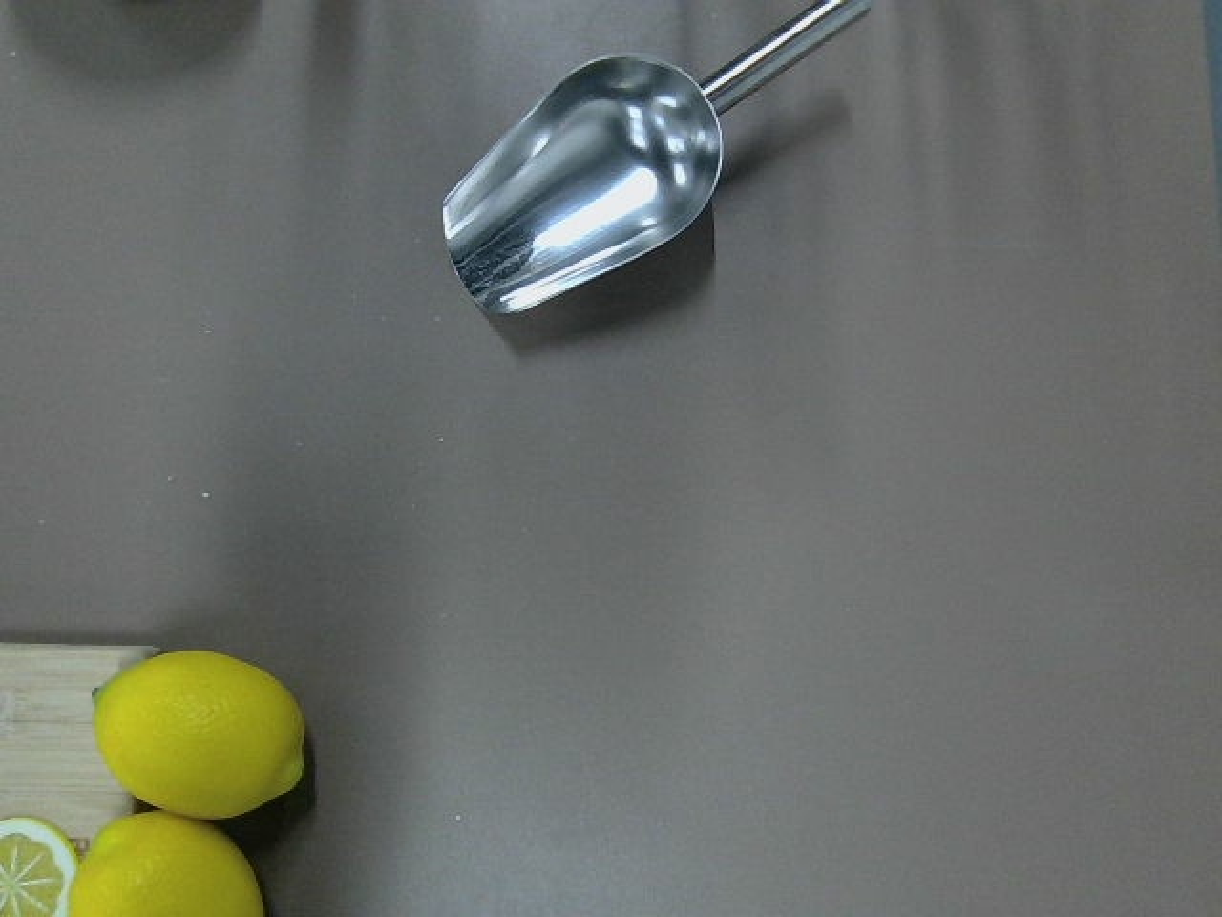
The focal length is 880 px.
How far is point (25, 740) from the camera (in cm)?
40.1
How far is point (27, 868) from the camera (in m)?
0.390
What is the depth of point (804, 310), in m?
0.461
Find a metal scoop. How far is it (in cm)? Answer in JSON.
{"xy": [608, 170], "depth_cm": 44.2}
